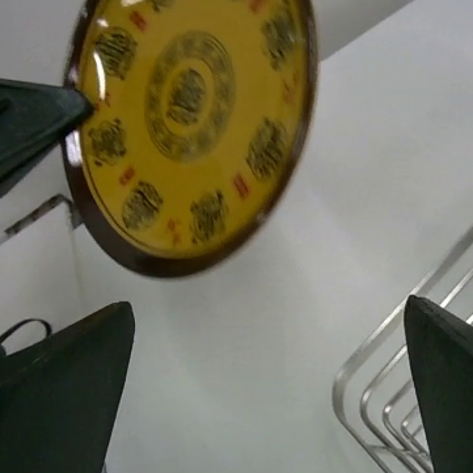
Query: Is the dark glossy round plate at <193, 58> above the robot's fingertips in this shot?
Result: yes
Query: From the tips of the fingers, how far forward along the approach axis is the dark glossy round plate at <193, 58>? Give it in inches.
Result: 4.6 inches
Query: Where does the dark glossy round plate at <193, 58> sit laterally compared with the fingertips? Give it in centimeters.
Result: left 3.3 centimeters
